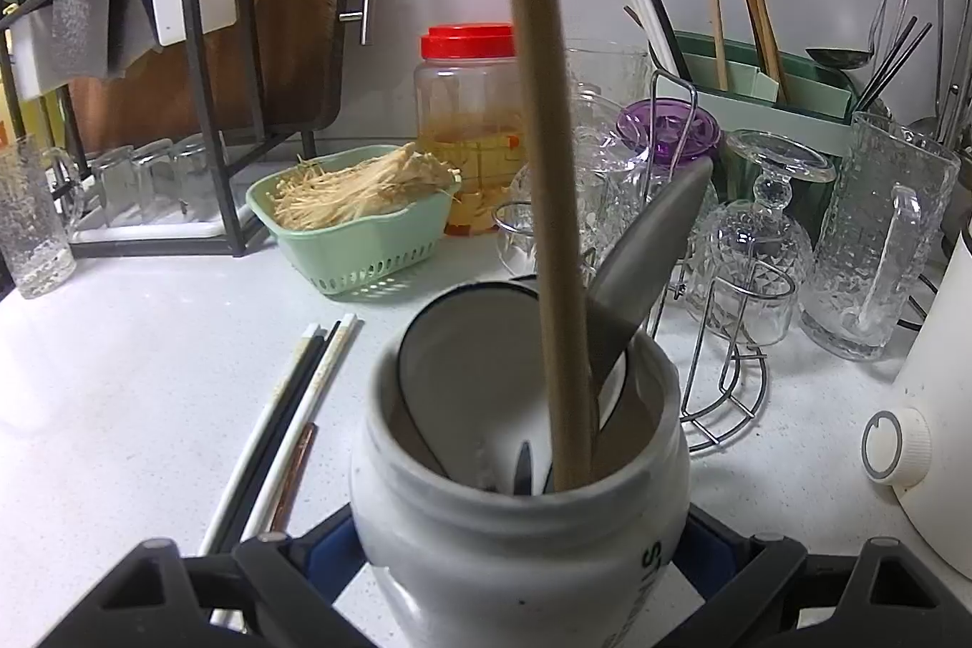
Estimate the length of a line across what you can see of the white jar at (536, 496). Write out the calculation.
Physical size ≈ 6.6 cm
Endpoints: (352, 505), (689, 489)
Apparent size = √((689 - 352)² + (505 - 489)²) = 337 px
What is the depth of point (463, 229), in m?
0.410
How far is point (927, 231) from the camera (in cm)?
23.2
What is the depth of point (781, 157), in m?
0.229
